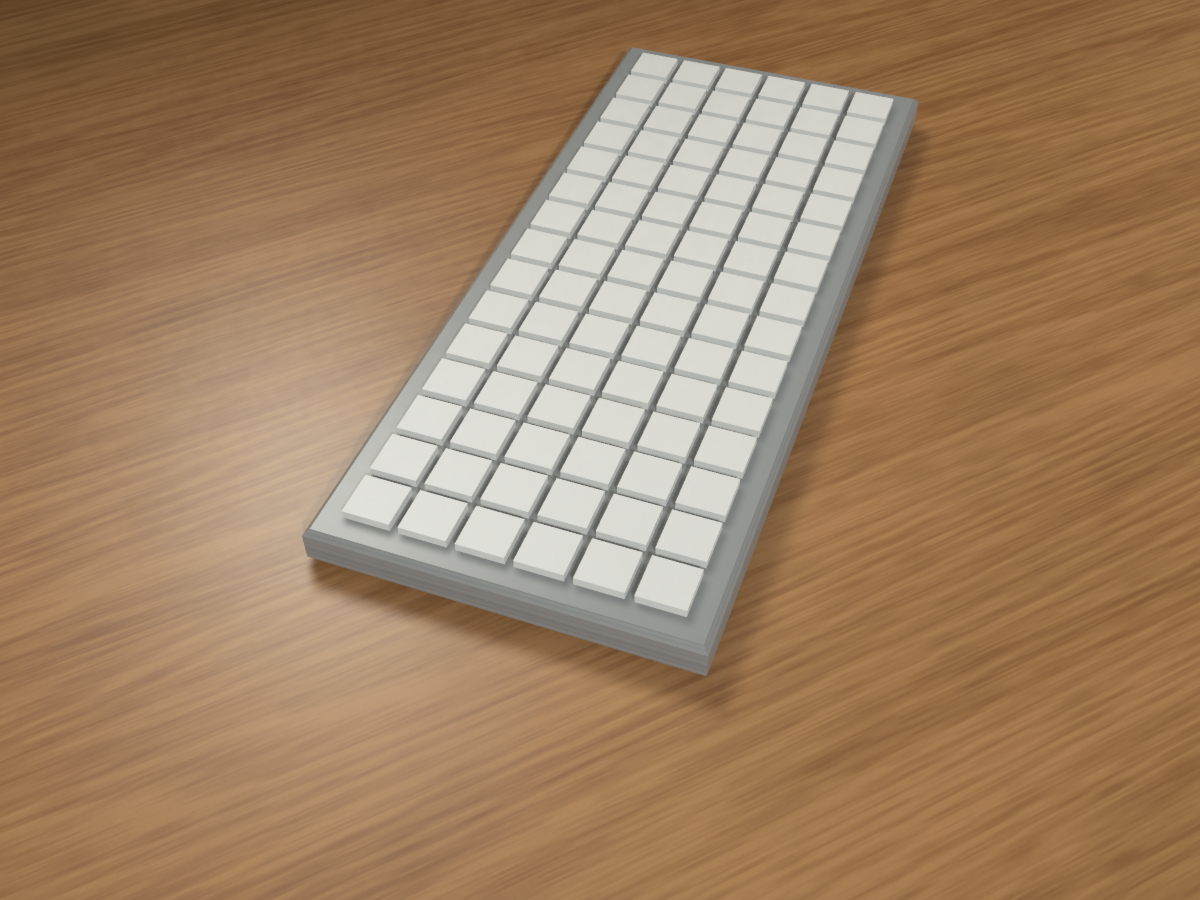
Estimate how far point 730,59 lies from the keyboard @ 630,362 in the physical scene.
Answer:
Somewhere around 22.4 centimeters.
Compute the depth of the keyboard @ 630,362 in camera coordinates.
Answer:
46.4 centimeters, roughly.
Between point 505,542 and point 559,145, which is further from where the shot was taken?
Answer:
My answer is point 559,145.
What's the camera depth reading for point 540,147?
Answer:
Maybe 57.8 centimeters.
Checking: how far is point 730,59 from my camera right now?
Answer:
That's 62.4 centimeters.
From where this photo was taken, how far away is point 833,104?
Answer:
Roughly 56.7 centimeters.
